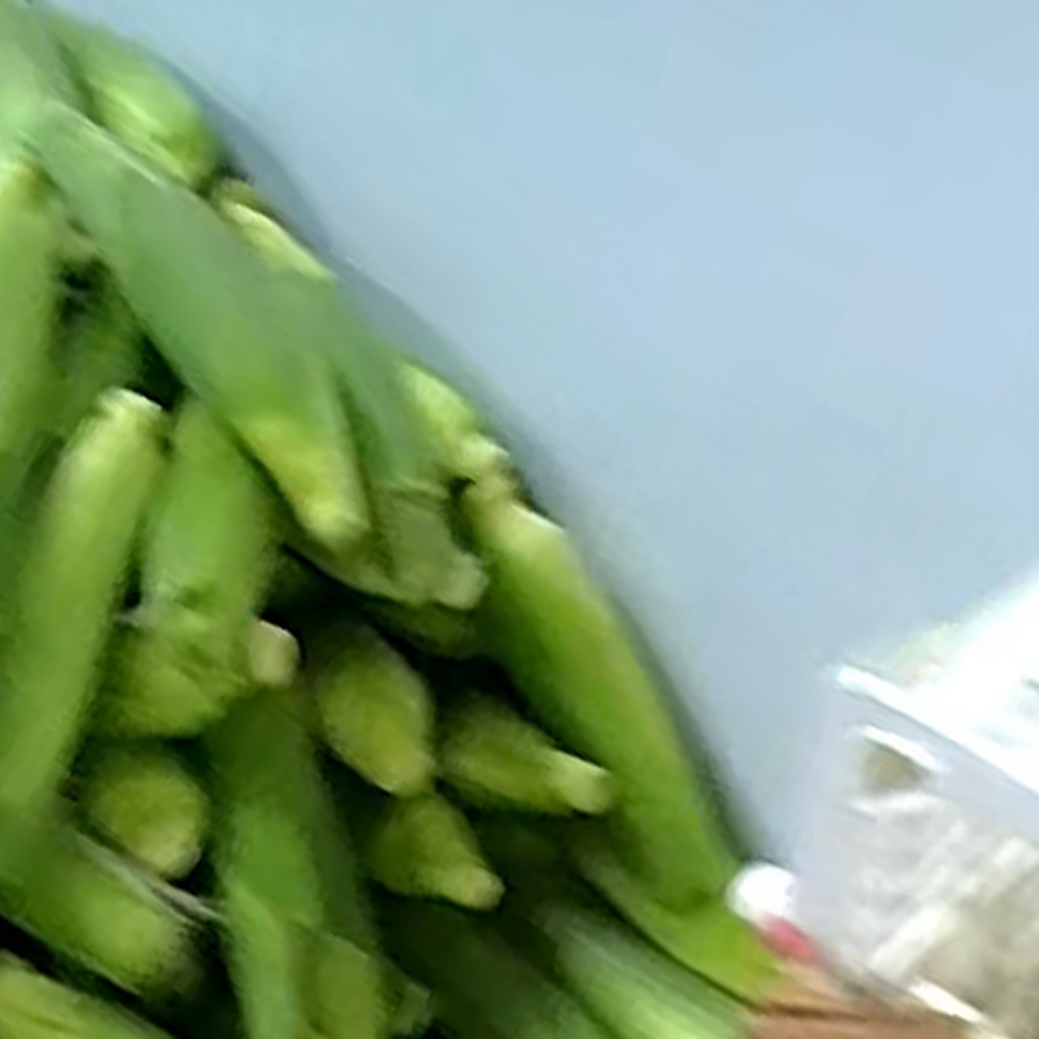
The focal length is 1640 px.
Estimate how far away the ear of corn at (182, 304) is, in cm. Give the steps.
Edge pixels: (61, 110), (356, 548)
Physical size ≈ 23.7 cm
Apparent size = sqrt((356 - 61)^2 + (548 - 110)^2) = 528 px
Distance from the camera = focal length * physical size / apparent size = 1640 * 23.7 / 528 = 73.6 cm
